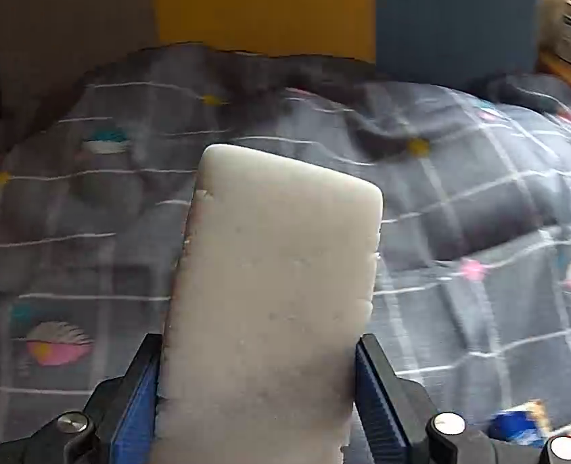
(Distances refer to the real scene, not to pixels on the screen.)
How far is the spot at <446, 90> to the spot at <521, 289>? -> 38.3cm.
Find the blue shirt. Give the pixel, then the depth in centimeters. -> The camera can't see the blue shirt from here.
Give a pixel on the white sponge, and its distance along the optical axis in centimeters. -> <275, 301>, 11.0cm
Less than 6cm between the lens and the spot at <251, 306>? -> No.
